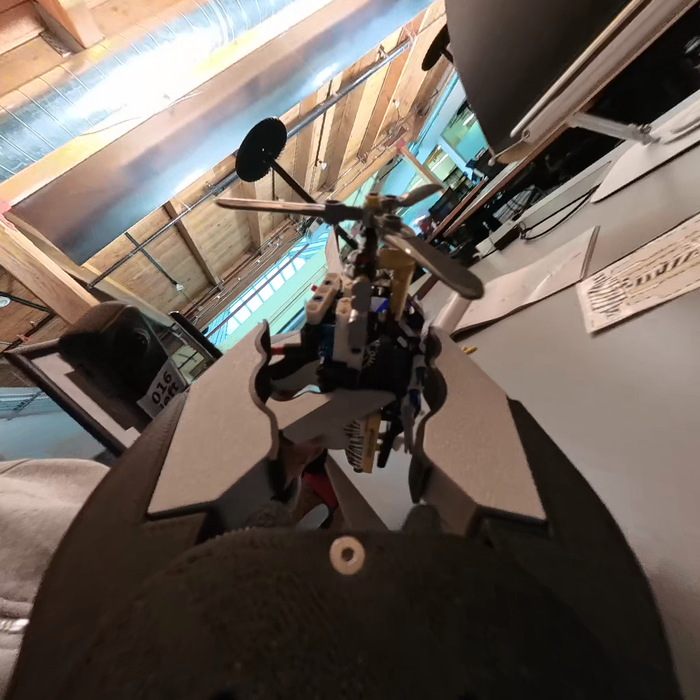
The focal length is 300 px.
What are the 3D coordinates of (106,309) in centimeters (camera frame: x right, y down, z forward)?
(-14.2, -2.3, 17.4)

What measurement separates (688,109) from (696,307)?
45.3 centimetres

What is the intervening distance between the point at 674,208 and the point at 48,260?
2.725 metres

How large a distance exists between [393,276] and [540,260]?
400 millimetres

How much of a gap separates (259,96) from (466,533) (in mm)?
3347

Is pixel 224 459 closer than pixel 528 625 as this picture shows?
No

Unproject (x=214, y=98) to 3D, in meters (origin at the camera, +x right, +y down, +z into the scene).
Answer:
(-1.073, -1.996, 2.361)

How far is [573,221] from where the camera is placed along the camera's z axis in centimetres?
45.1

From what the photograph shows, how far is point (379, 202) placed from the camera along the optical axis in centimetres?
12.0

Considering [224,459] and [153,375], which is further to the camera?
[153,375]

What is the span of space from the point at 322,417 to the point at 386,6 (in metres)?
4.323

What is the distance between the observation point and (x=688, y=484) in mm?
124

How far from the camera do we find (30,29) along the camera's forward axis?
1840 mm

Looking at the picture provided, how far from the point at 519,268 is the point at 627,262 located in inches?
8.73

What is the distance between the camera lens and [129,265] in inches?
160.67

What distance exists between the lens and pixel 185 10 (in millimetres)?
1758

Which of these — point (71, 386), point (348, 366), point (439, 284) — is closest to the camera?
point (348, 366)

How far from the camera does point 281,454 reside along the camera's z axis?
213 mm

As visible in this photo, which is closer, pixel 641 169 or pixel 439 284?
pixel 641 169

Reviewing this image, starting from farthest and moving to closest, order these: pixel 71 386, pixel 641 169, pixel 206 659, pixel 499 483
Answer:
pixel 71 386, pixel 641 169, pixel 499 483, pixel 206 659

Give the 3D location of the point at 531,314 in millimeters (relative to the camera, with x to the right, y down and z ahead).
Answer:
(206, -41, 339)

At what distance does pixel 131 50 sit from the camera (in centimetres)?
167.1

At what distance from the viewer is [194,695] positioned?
1.46 inches
